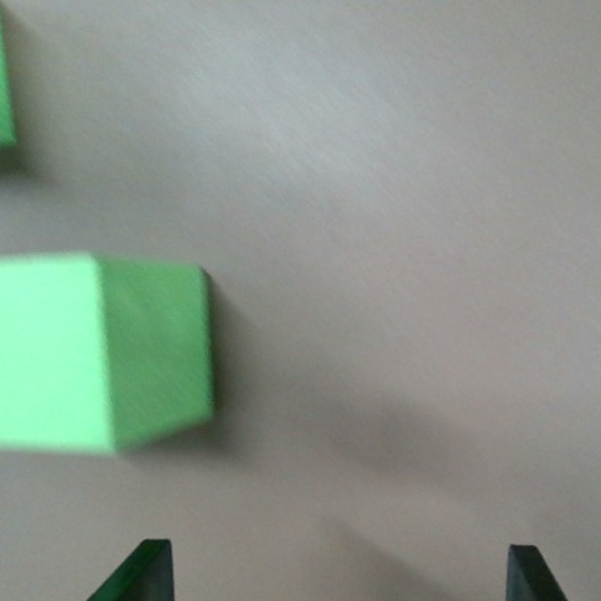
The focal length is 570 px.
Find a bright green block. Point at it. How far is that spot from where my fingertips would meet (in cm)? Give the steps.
Where the fingertips would meet: pixel (341, 572), depth ~ 16.4 cm
Bright green block: pixel (81, 351), depth ~ 17.5 cm
Ahead = object depth - fingertip depth = 17.5 - 16.4 = 1.1 cm
Right of the fingertips ~ -8.1 cm
Down from the fingertips ~ -6.4 cm
Distance = sqrt(ahead**2 + right**2 + down**2) = sqrt(1.1**2 + (-8.1)**2 + (-6.4)**2) = 10.4 cm
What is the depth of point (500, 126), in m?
0.202
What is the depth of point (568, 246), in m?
0.202
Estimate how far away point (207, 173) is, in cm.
22.6
